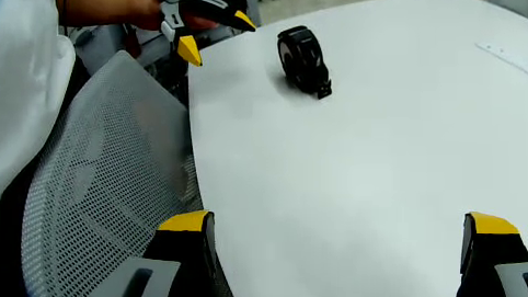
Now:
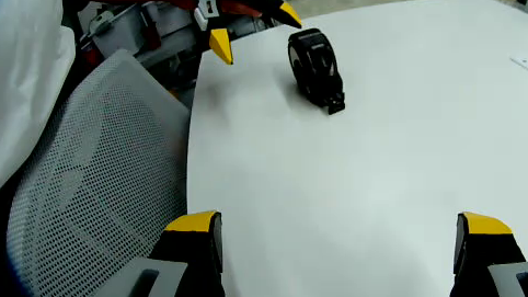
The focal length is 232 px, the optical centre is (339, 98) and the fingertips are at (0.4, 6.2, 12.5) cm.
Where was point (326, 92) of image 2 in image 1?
[315, 80]
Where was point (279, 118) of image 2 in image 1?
[271, 107]
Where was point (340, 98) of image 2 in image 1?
[327, 84]
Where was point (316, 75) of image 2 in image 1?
[306, 65]
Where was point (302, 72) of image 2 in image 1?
[293, 64]
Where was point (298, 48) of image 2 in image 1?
[289, 43]
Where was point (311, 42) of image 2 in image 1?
[300, 37]
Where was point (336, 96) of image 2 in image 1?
[324, 83]
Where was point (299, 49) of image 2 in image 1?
[290, 44]
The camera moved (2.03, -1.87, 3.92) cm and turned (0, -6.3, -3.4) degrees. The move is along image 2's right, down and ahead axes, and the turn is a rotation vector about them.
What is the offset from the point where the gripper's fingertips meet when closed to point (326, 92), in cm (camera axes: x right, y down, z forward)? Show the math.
Same point in image 1: (315, 80)
Lens distortion: small
Without the rotation = (315, 80) rotated by (0, 6.3, 3.4) degrees = (342, 79)
Shift in x = 342 − 326 = 16 px
Pixels from centre = 342 − 339 = 3 px
Depth = (focal length × move right − pixels from centre × move ahead) ÷ shift = (232 × 2.03 − 3 × 3.92) ÷ 16 = (470.96 − 11.76) ÷ 16 = 459.2 ÷ 16 = 28.7 cm
Right of the camera = (x − centre x) × depth ÷ focal length = (326 − 339) × 28.7 ÷ 232 = -1.6 cm
Down from the camera = (y − centre y) × depth ÷ focal length = (92 − 98) × 28.7 ÷ 232 = -0.7 cm
From the fingertips = (right, down, depth) − fingertips = (-1.6, -0.7, 28.7) − (0.4, 6.2, 12.5) = (-2.0, -6.9, 16.2) cm
Between the fingers? no
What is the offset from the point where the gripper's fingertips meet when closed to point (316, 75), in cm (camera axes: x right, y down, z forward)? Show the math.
Same point in image 1: (306, 65)
Lens distortion: small
Without the rotation = (306, 65) rotated by (0, 6.3, 3.4) degrees = (334, 64)
Shift in x = 334 − 316 = 18 px
Pixels from centre = 334 − 339 = -5 px
Depth = (focal length × move right − pixels from centre × move ahead) ÷ shift = (232 × 2.03 − (-5) × 3.92) ÷ 18 = (470.96 − (-19.6)) ÷ 18 = 490.56 ÷ 18 = 27.3 cm
Right of the camera = (x − centre x) × depth ÷ focal length = (316 − 339) × 27.3 ÷ 232 = -2.7 cm
Down from the camera = (y − centre y) × depth ÷ focal length = (75 − 98) × 27.3 ÷ 232 = -2.7 cm
From the fingertips = (right, down, depth) − fingertips = (-2.7, -2.7, 27.3) − (0.4, 6.2, 12.5) = (-3.1, -8.9, 14.8) cm
Between the fingers? no
